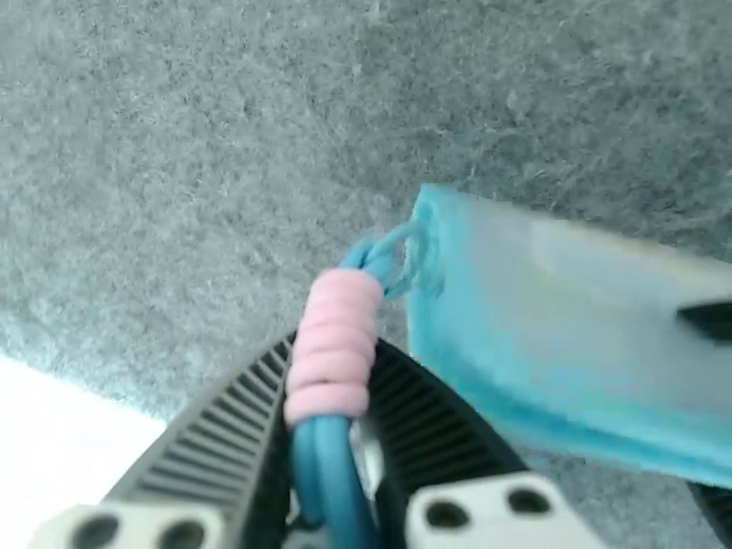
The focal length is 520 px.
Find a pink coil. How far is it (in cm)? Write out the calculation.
Position in the image: (334, 351)
Endpoints: (294, 344), (374, 355)
Size in the image = √((374 − 294)² + (355 − 344)²) = 81 px
True size ≈ 1.7 cm
Distance from the camera = focal length × true size ÷ size in the image = 520 × 1.7 ÷ 81 = 10.9 cm
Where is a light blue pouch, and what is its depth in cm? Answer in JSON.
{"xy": [553, 297], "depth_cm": 20.0}
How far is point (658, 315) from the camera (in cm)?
19.6
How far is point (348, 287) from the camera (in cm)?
11.5
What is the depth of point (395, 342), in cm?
24.7
